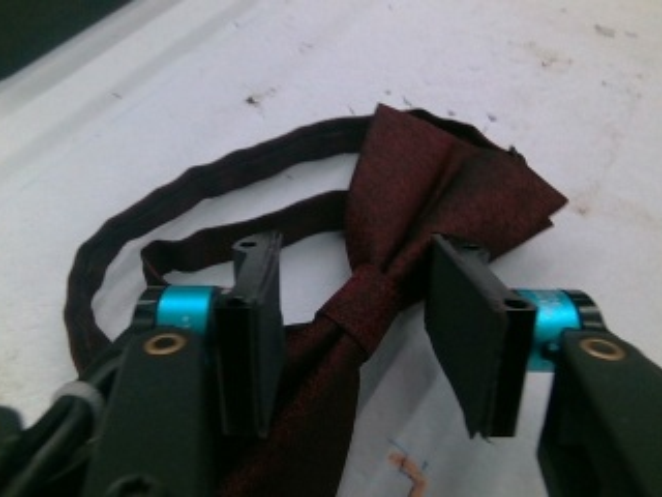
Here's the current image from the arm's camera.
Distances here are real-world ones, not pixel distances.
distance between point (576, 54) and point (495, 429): 16.7 cm
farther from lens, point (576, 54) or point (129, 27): point (129, 27)
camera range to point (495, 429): 7.4 cm
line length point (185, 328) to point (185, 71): 15.1 cm
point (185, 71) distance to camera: 18.7 cm
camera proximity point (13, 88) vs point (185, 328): point (185, 328)
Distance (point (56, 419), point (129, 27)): 20.9 cm
